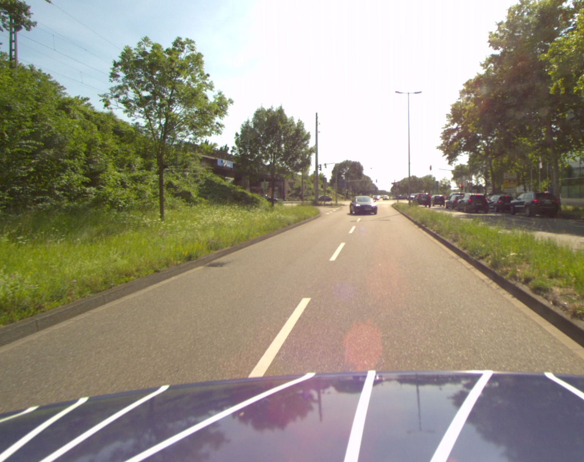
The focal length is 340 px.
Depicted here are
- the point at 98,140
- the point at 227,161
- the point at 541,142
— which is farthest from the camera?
the point at 227,161

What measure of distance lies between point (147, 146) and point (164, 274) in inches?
300

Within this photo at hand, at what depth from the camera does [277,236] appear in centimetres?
1473

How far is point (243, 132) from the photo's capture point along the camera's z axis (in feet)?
90.3

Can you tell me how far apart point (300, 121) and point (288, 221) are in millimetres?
13253

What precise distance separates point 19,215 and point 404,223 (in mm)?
14958

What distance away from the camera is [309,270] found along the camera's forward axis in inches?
314

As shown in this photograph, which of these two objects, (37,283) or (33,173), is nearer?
(37,283)

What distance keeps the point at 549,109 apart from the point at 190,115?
68.1ft

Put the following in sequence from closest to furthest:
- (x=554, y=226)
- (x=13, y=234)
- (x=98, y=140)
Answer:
(x=13, y=234) → (x=554, y=226) → (x=98, y=140)

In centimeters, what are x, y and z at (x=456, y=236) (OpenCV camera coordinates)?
(497, 19, 954)

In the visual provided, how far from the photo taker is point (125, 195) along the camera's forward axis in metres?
16.3

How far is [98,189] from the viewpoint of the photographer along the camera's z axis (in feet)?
55.2

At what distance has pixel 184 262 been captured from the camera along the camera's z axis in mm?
8427

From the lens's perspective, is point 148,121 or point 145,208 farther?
point 145,208

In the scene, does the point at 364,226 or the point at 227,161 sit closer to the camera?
the point at 364,226

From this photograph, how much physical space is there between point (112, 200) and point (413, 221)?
13333mm

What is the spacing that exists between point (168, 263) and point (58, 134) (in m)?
10.1

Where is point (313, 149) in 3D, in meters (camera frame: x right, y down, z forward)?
(1.99, -6.59, 27.88)

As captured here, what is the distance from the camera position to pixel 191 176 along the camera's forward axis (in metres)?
28.0

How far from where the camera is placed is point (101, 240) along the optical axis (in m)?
10.9

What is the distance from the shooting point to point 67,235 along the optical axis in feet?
37.6

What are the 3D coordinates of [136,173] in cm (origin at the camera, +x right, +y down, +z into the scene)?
(-839, -339, 2213)
